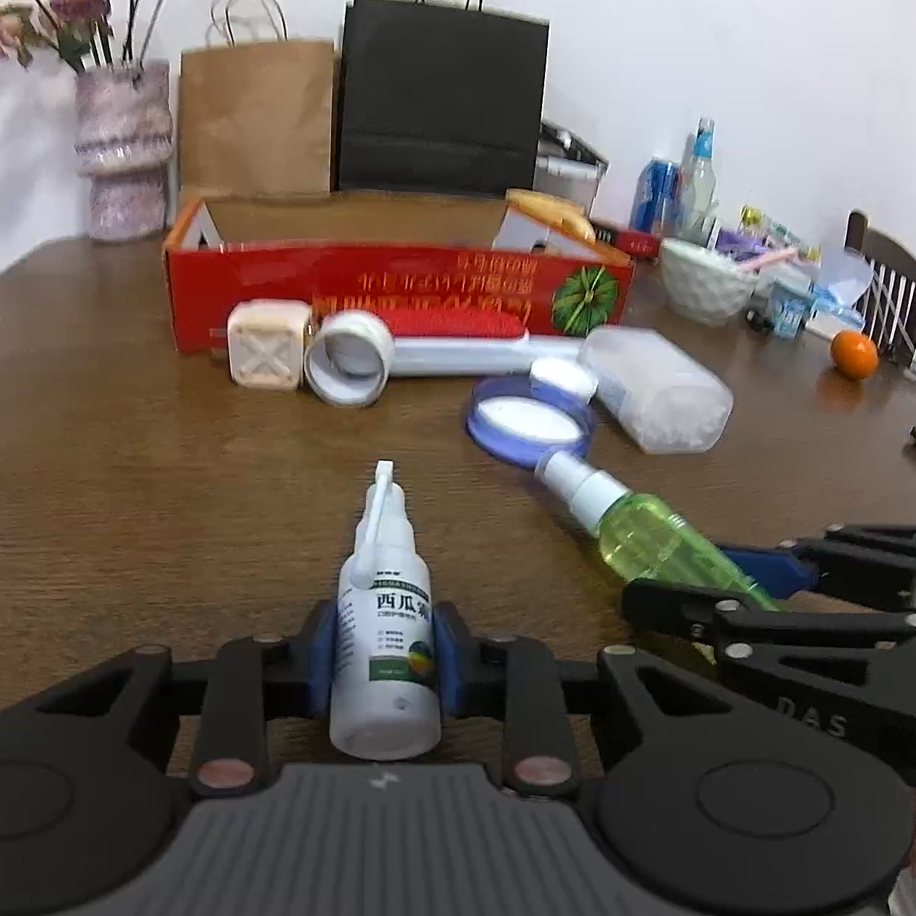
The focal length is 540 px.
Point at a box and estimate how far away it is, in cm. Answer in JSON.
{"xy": [468, 256], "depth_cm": 32.2}
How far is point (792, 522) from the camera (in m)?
0.24
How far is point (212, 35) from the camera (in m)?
0.52
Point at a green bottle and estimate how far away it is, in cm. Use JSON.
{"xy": [642, 535], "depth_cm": 18.4}
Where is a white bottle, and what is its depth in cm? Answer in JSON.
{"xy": [383, 709], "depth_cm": 11.5}
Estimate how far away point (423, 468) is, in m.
0.25
